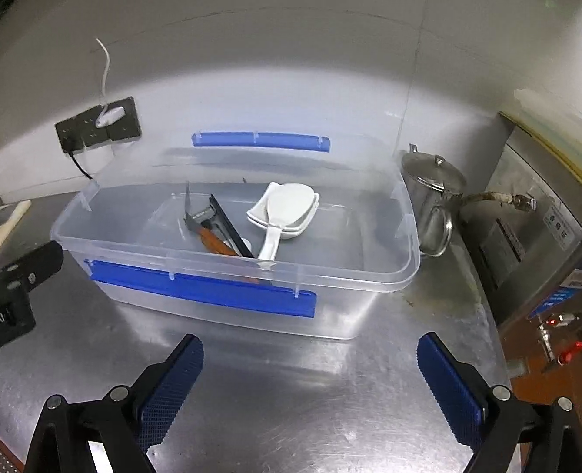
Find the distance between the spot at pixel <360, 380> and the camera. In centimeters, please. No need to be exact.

27 cm

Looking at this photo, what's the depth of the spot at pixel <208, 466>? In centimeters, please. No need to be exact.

19 cm

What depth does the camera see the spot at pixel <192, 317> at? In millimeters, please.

326 mm

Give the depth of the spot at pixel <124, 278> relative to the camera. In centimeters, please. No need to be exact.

25 cm

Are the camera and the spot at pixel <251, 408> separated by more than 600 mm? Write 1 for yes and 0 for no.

0

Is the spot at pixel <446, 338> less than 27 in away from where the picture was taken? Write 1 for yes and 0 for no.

1

